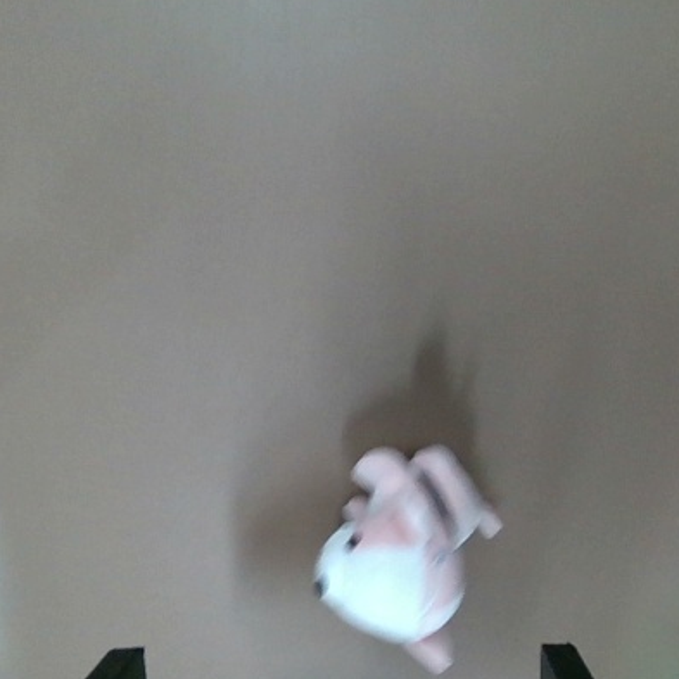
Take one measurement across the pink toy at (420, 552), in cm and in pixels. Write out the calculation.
Real size ≈ 10.2 cm
Opposite edges: (343, 523), (462, 568)
Size in the image = √((462 − 343)² + (568 − 523)²) = 127 px
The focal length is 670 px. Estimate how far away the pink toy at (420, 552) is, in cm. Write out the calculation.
Distance from the camera = focal length × real size / size in the image = 670 × 10.2 / 127 = 53.8 cm
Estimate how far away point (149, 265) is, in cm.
53.3
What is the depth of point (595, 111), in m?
0.497
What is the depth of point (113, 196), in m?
0.507
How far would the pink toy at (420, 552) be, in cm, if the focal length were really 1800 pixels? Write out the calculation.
Distance from the camera = focal length × real size / size in the image = 1800 × 10.2 / 127 = 144.6 cm
